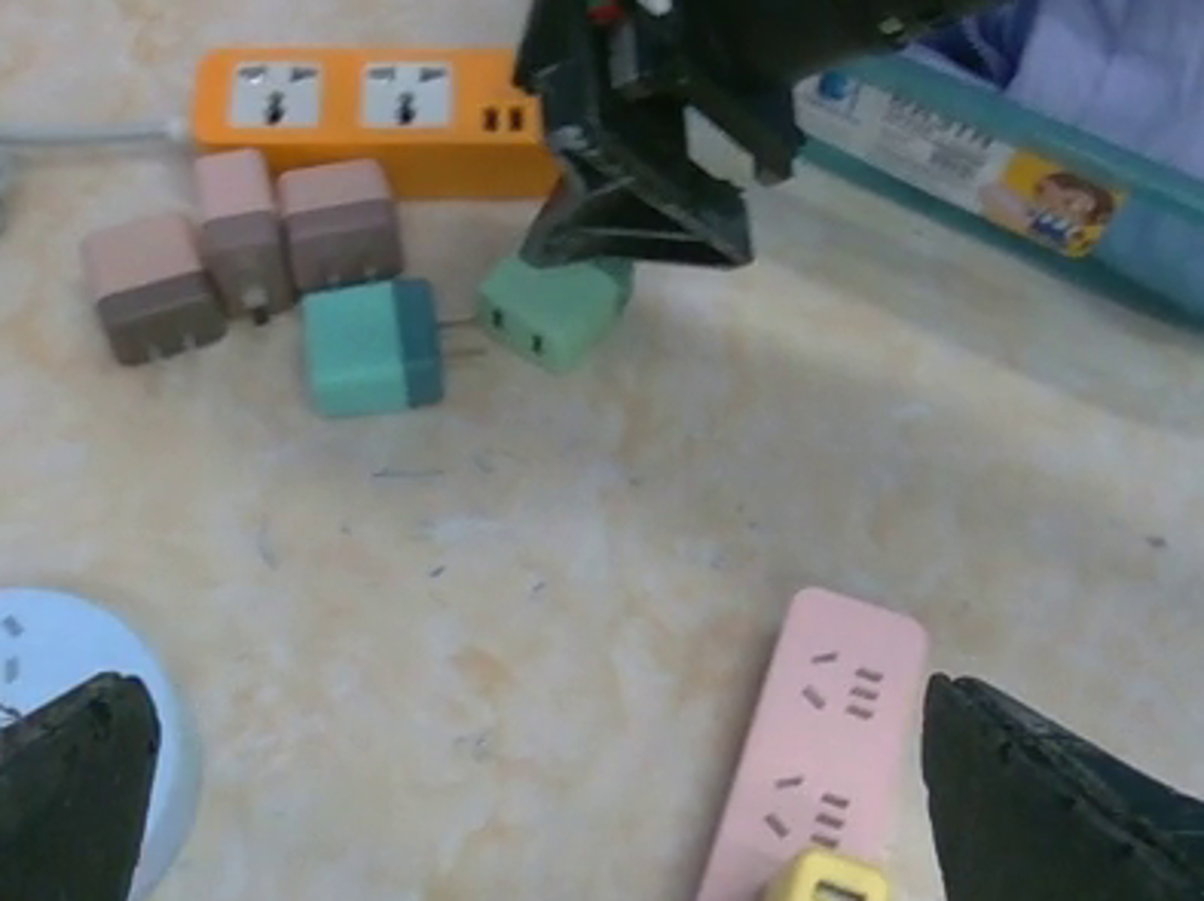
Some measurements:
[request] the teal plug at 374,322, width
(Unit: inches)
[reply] It measures about 1.8 in.
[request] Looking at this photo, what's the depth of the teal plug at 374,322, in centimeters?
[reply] Looks like 45.7 cm.
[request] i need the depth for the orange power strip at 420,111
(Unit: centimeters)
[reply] It's 49.4 cm away.
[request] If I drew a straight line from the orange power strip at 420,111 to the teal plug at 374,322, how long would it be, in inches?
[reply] About 3.7 in, straight-line.
